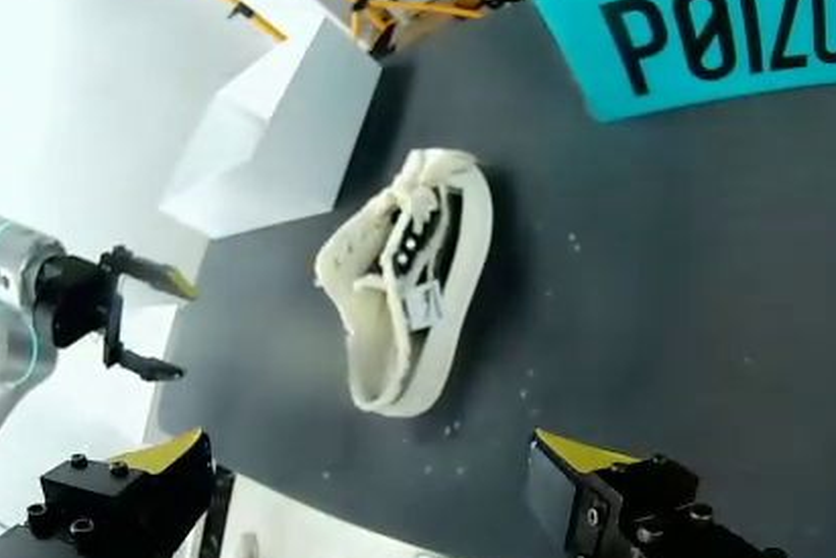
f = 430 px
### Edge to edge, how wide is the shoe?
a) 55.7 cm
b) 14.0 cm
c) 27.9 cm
b

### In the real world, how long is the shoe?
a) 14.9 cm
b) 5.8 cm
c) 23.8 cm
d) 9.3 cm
c

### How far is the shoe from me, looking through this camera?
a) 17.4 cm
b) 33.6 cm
b

